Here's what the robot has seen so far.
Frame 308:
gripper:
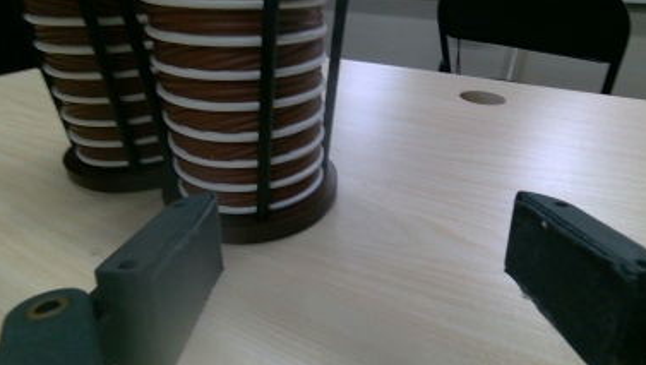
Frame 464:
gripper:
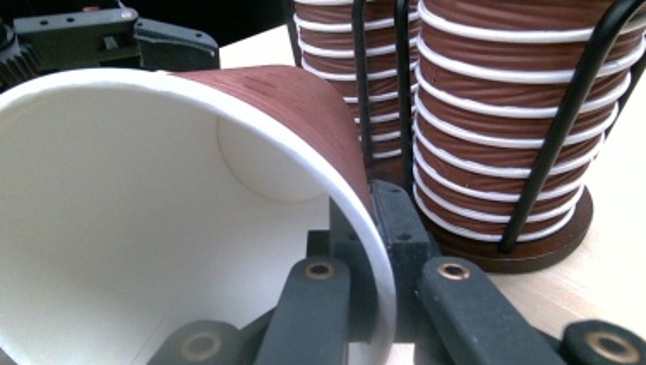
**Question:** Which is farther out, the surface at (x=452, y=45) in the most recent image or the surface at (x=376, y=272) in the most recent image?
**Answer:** The surface at (x=452, y=45) in the most recent image.

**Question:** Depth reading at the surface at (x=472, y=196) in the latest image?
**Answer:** About 0.174m.

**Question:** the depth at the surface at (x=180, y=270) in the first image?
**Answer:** About 0.076m.

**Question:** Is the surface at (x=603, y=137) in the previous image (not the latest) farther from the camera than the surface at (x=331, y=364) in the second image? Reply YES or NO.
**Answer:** YES.

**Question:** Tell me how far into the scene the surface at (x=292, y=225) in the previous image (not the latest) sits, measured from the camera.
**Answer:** About 0.204m.

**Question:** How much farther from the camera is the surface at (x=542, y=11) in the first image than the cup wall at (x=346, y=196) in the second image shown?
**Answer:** 0.748m.

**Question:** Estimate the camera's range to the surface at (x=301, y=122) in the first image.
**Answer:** About 0.190m.

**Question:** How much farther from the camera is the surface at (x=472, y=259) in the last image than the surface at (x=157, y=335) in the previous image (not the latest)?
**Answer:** 0.117m.

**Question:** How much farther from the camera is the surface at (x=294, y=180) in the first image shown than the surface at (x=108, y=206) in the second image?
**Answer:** 0.088m.

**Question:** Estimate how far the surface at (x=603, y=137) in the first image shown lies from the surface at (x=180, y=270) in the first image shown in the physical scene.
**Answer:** About 0.376m.

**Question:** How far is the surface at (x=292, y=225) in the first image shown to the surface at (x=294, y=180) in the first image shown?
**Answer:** About 0.024m.

